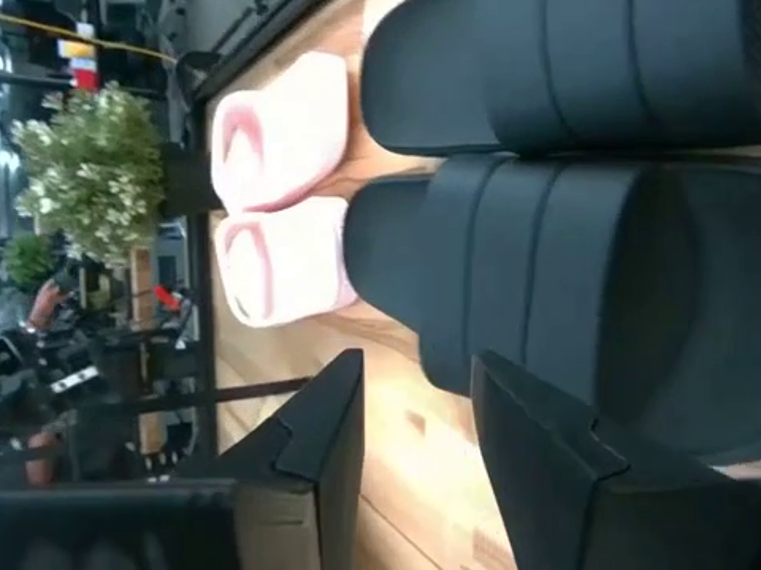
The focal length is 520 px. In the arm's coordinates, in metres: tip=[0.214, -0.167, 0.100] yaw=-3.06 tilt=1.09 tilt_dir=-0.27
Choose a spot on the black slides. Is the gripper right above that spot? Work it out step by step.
Black slides: at (622, 285)
Where the gripper would land: (687, 336)
Gap right in the picture ≈ -0.005 m
Gap up in the picture ≈ 0.015 m
Picture right, in the arm's axes = (cos(yaw), sin(yaw)) = (cos(-3.06), sin(-3.06)) = (-0.997, -0.082)
Picture up, in the arm's axes = (-sin(yaw), cos(yaw)) = (0.082, -0.997)
Move = gap right × picture right + gap up × picture up = -0.005 × (-0.997, -0.082) + 0.015 × (0.082, -0.997) = (0.006, -0.015) m
Goal = tip + move = (0.214, -0.167) + (0.006, -0.015) = (0.220, -0.182) m
Length of the move = √(0.006² + (-0.015)²) = 0.016 m
Lined up (within 0.02 m)? 0.016 < 0.02, so yes
